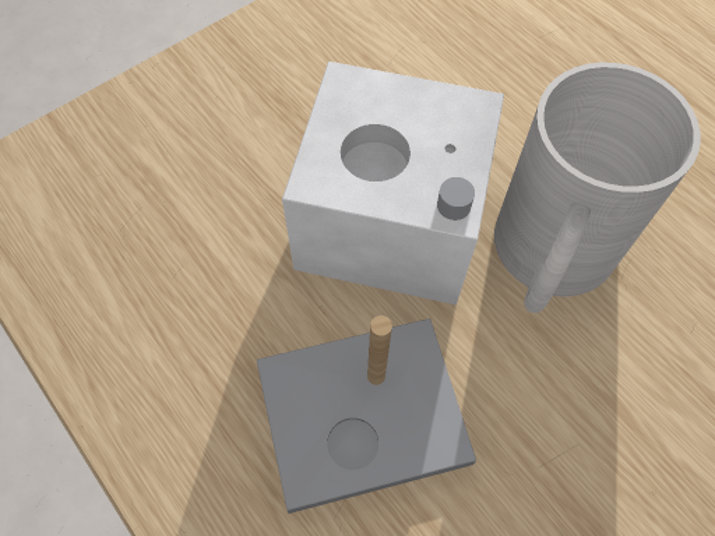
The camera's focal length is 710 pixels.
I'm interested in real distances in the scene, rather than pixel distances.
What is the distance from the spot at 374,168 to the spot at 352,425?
about 0.131 m
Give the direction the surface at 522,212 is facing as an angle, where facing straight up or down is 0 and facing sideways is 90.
about 90°
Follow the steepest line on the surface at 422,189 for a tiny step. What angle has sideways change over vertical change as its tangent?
about 90°
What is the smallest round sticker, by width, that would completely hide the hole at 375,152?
about 0.035 m
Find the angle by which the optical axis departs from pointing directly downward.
about 27°
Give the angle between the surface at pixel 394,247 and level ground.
about 90°
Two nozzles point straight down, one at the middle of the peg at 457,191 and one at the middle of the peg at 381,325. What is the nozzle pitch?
about 0.073 m
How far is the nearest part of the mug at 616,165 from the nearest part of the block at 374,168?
about 0.014 m
